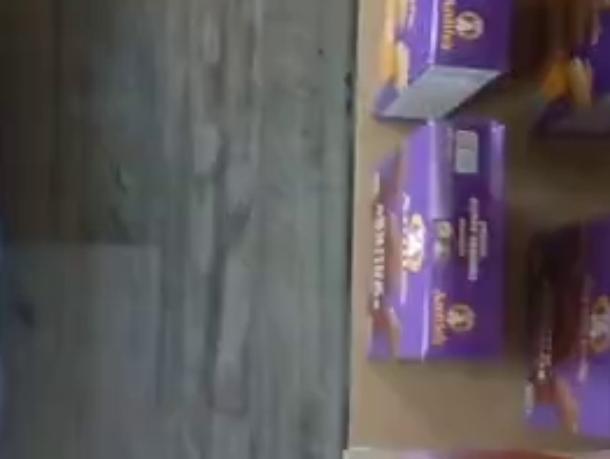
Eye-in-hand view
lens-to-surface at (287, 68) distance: 107.7 centimetres
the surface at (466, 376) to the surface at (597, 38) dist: 26.4 centimetres
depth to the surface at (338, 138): 107.7 centimetres
